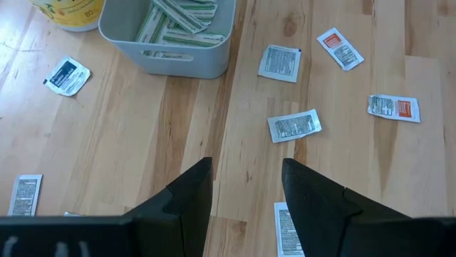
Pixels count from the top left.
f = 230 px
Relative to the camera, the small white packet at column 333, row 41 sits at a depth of 31.2 centimeters.
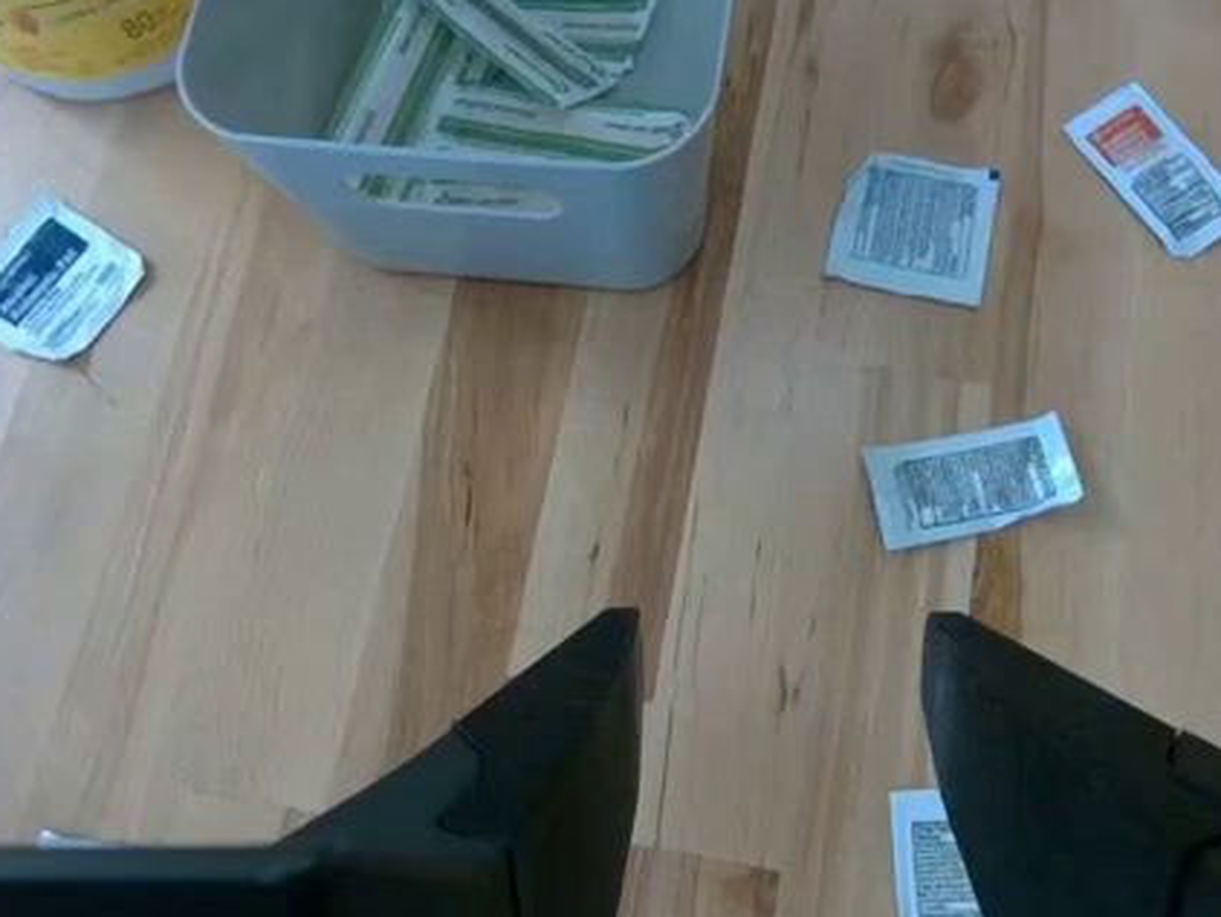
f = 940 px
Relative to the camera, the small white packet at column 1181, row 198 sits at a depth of 30.6 centimeters.
